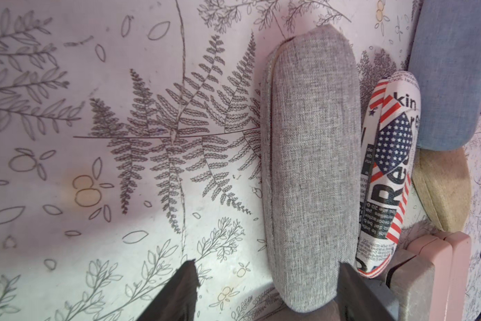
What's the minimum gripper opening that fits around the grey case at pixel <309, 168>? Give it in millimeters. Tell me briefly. Edge to edge, the grey case at pixel <309, 168> spans 61 millimeters.
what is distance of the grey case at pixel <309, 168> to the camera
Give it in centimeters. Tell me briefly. Looking through the camera, the grey case at pixel <309, 168> is about 13.1 centimeters away.
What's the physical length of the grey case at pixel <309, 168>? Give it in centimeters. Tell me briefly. The real-world length of the grey case at pixel <309, 168> comes to approximately 15.8 centimeters.
